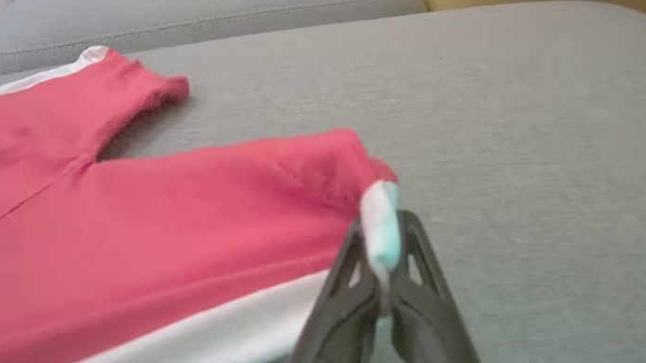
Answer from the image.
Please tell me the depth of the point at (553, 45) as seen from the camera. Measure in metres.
From the lens, the point at (553, 45) is about 0.349 meters away.
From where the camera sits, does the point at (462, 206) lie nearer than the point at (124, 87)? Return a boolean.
True
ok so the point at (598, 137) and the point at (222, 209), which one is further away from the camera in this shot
Of the point at (598, 137) and the point at (222, 209), the more remote from the camera is the point at (598, 137).
